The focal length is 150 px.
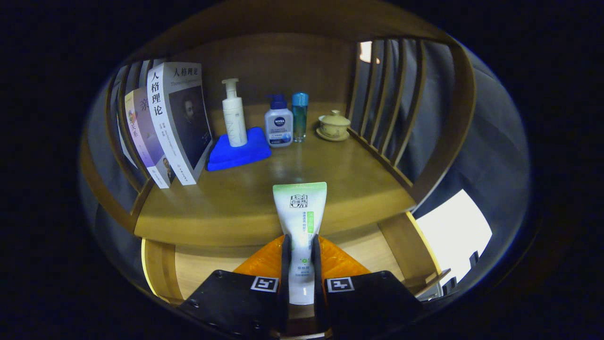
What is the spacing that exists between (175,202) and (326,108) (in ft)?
1.518

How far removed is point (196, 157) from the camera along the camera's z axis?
24.5 cm

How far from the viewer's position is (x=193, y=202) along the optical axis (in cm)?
20.4

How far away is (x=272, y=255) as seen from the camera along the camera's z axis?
0.328 ft

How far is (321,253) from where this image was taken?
0.103 metres

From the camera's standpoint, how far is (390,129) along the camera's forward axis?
281 mm

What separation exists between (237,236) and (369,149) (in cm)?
35.2

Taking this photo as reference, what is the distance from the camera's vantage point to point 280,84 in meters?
0.330

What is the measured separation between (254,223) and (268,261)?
0.111m

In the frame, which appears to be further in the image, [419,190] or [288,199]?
[419,190]

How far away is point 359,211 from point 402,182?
12.7 cm

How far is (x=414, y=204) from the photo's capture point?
8.79 inches

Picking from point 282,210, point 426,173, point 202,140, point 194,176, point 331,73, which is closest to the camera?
point 282,210

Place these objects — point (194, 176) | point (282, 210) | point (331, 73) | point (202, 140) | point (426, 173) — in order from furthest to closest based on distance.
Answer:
point (331, 73) → point (202, 140) → point (194, 176) → point (426, 173) → point (282, 210)

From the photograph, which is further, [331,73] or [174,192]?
[331,73]

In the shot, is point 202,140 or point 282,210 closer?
point 282,210

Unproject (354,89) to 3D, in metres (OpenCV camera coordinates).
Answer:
(0.137, -0.280, 0.357)

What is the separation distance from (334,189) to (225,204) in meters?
0.176

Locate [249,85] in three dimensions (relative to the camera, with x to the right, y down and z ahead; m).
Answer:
(-0.143, -0.264, 0.310)

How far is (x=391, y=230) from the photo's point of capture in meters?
0.259

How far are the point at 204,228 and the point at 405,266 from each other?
356 millimetres

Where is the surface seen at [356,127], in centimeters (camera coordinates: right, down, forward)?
(14.8, -16.2, 41.3)

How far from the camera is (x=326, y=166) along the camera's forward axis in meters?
0.303
